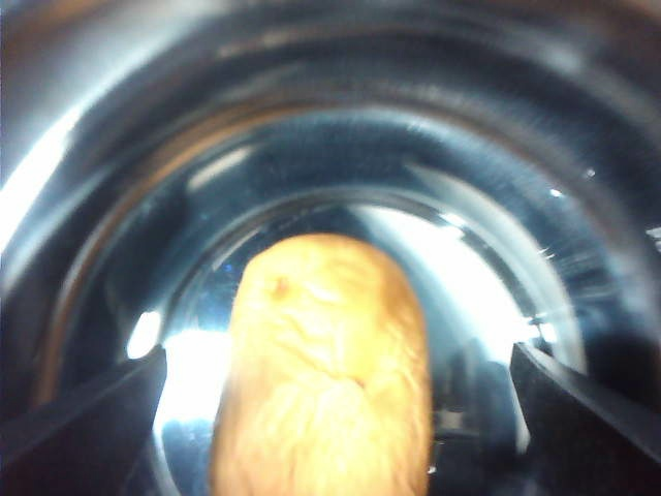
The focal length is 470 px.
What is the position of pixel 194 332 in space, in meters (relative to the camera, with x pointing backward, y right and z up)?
(-0.149, -0.046, -0.027)

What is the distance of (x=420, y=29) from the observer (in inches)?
4.54

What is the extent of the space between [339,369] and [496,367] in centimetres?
7.5

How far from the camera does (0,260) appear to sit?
10.8 centimetres

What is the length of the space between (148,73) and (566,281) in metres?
0.122

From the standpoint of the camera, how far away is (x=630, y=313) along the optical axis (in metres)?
0.121

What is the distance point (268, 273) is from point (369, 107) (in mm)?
60

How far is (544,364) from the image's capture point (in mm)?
100

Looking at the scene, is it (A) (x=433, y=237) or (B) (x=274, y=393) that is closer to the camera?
(B) (x=274, y=393)

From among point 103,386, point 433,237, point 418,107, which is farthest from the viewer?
point 433,237

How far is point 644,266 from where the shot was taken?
0.373 feet

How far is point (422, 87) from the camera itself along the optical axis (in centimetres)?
12.8

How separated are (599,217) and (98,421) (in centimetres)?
12.2

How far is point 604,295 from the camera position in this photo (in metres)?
0.125

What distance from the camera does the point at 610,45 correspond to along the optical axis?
100 millimetres

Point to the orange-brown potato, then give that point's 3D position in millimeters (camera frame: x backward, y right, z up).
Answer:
(322,363), at (-98, -4, -24)

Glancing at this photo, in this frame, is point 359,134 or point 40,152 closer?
point 40,152

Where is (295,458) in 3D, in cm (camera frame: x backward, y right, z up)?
(-9.1, -0.8, -4.1)
